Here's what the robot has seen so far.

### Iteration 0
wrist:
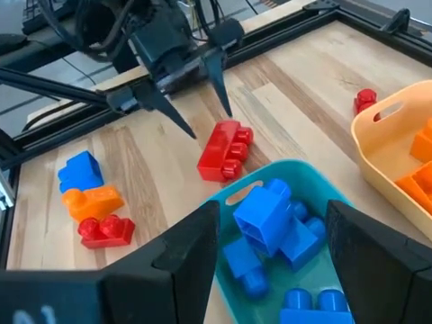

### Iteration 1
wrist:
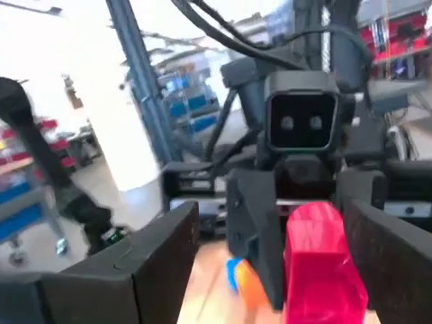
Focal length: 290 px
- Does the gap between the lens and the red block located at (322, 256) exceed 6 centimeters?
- Yes
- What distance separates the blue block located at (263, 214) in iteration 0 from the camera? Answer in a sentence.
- The picture puts the blue block located at (263, 214) in iteration 0 at a depth of 26.0 centimeters.
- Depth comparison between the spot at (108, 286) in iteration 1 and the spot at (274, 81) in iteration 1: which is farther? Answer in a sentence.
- In terms of distance to the camera, between the spot at (108, 286) in iteration 1 and the spot at (274, 81) in iteration 1 the larger belongs to the spot at (274, 81) in iteration 1.
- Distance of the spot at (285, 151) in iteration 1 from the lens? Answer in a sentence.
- The distance between the lens and the spot at (285, 151) in iteration 1 is 19.7 centimeters.
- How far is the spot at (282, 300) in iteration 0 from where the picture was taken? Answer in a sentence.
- From where the picture was taken, the spot at (282, 300) in iteration 0 is about 29.1 centimeters away.
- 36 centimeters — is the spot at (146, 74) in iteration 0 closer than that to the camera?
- No
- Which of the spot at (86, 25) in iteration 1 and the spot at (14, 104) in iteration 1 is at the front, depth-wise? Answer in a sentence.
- Of the spot at (86, 25) in iteration 1 and the spot at (14, 104) in iteration 1, the camera is closer to the spot at (14, 104) in iteration 1.
